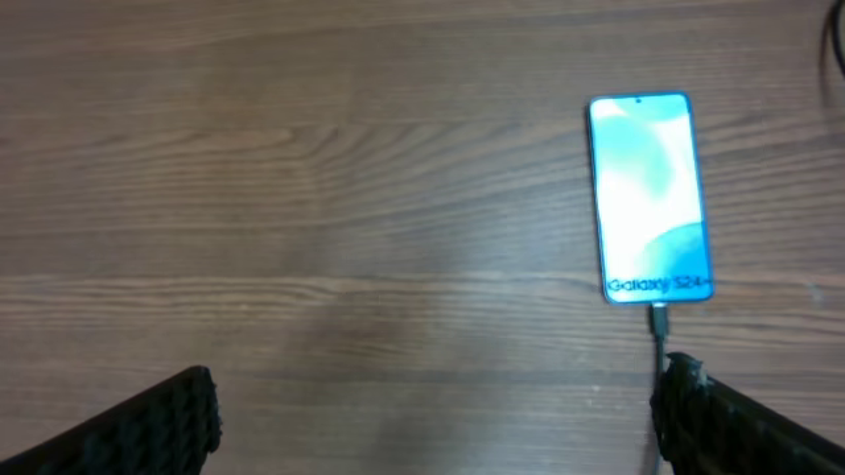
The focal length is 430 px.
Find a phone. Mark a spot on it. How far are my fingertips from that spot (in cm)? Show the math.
Where the fingertips would meet: at (419, 390), depth ≈ 9.5 cm
Phone: at (647, 177), depth ≈ 31.7 cm
Forward = object depth - fingertip depth = 31.7 - 9.5 = 22.2 cm
Right of the fingertips ≈ 16.7 cm
Down from the fingertips ≈ -7.9 cm
Distance = sqrt(forward^2 + right^2 + down^2) = sqrt(22.2^2 + 16.7^2 + (-7.9)^2) = 28.9 cm
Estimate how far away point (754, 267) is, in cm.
31.0
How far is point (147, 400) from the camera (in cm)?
6.7
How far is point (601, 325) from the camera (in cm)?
31.4
